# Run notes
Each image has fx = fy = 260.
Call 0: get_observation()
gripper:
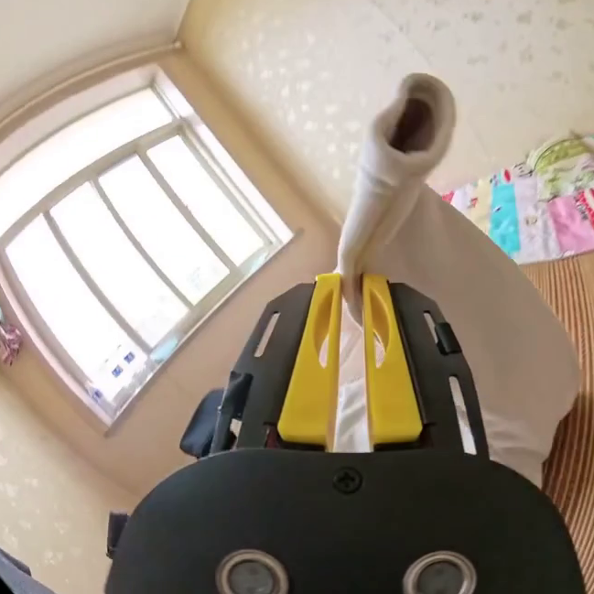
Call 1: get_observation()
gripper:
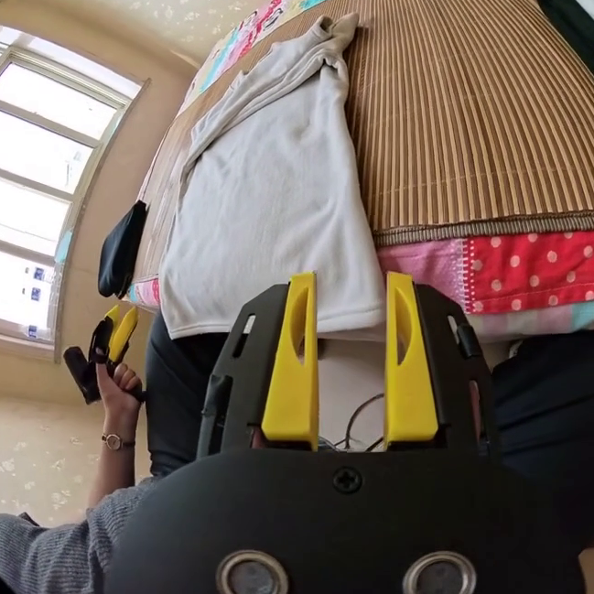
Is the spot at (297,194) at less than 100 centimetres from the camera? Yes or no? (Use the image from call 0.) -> no
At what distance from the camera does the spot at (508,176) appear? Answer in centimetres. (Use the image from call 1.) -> 13.4 centimetres
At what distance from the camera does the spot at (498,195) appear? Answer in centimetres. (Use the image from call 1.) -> 14.0 centimetres
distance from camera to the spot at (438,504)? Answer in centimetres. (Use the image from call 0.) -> 3.7 centimetres
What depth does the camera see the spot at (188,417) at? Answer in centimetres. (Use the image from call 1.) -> 40.4 centimetres
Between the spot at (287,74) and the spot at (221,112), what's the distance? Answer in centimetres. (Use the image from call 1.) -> 19.7 centimetres
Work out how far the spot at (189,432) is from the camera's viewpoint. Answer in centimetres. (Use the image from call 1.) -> 38.6 centimetres
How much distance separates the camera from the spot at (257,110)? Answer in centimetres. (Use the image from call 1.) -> 41.2 centimetres
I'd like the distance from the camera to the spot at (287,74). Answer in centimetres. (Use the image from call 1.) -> 34.6 centimetres
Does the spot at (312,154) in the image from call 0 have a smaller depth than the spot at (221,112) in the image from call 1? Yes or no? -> no
